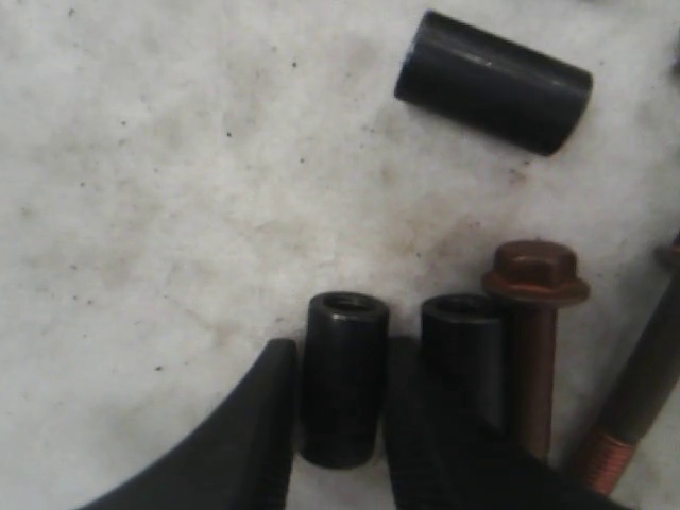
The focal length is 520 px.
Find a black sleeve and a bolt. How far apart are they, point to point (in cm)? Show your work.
Black sleeve: pixel (342, 376), depth: about 10.7 cm
Bolt: pixel (533, 308), depth: about 10.3 cm
Difference across the image: about 4.0 cm
Depth difference = 10.7 - 10.3 = 0.4 cm
Total distance = sqrt(difference across the image^2 + depth difference^2) = sqrt(4.0^2 + 0.4^2) = 4.0 cm
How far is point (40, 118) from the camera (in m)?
0.119
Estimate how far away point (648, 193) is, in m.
0.111
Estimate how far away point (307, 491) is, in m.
0.128
